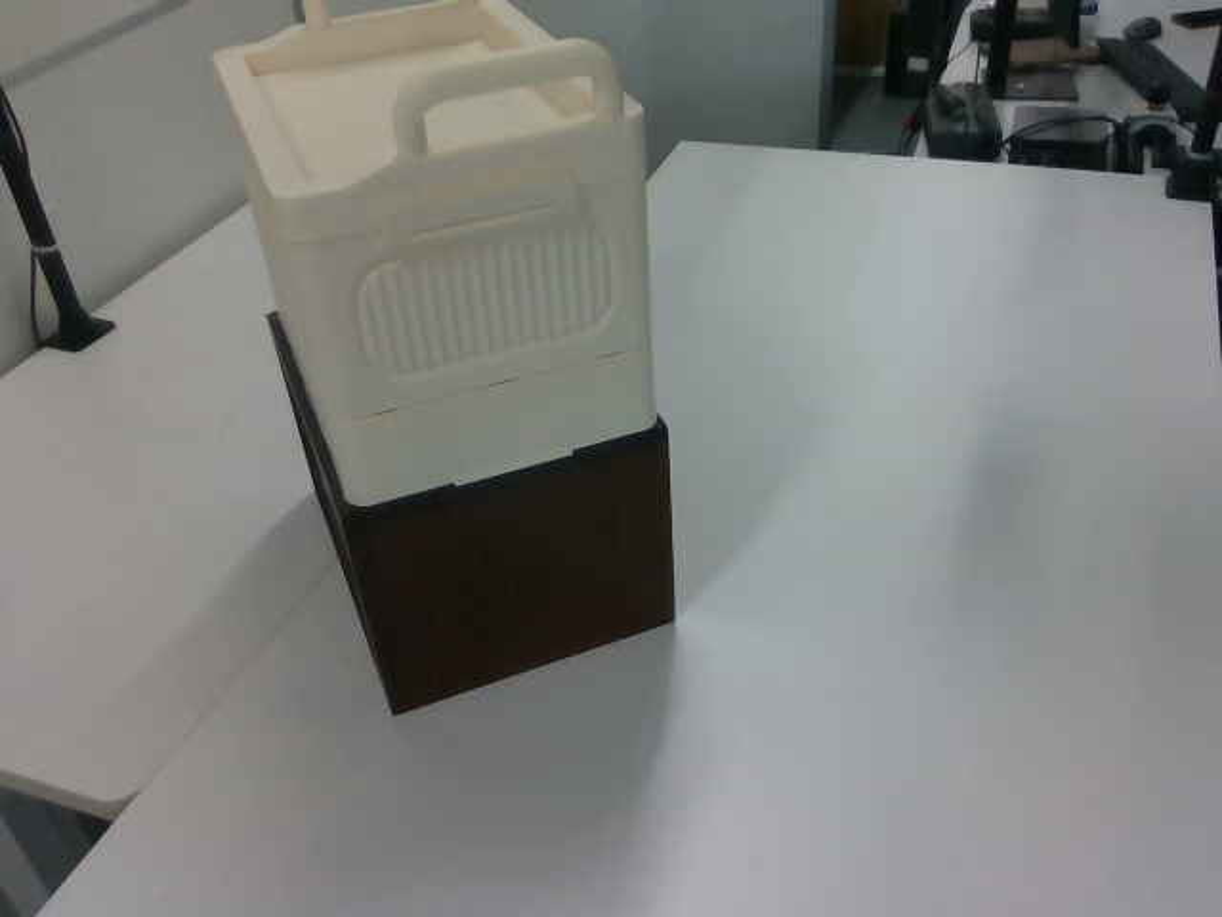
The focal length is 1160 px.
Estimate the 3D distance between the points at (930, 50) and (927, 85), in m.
0.044
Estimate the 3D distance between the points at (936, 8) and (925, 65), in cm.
5.3
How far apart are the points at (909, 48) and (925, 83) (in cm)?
4.4
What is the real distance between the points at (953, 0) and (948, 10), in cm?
0.9
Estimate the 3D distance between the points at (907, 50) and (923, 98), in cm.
5.4
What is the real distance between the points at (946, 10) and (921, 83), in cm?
6.2
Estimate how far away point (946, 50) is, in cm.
109.0
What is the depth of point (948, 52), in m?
1.091
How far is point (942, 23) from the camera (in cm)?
100.0
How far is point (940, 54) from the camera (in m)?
1.094
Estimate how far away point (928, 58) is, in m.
1.011
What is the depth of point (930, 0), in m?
0.968
